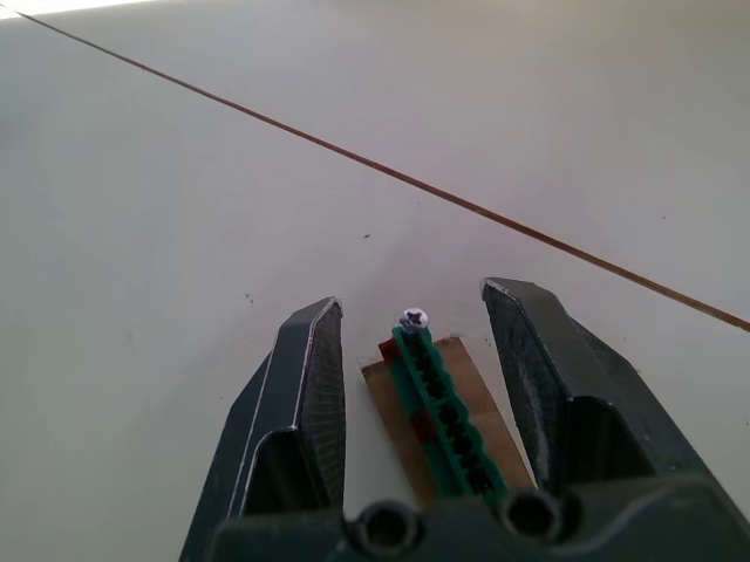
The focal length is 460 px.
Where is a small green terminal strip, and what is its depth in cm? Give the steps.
Position in the image: (462, 467)
Edges: (414, 429), (463, 405)
Size in pixels = √((463 − 414)² + (429 − 405)²) = 55 px
Real size ≈ 1.2 cm
Distance from the camera = focal length × real size / size in pixels = 460 × 1.2 / 55 = 10.0 cm
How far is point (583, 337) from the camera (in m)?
0.070
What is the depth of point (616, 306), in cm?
12.5
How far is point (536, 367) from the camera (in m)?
0.070
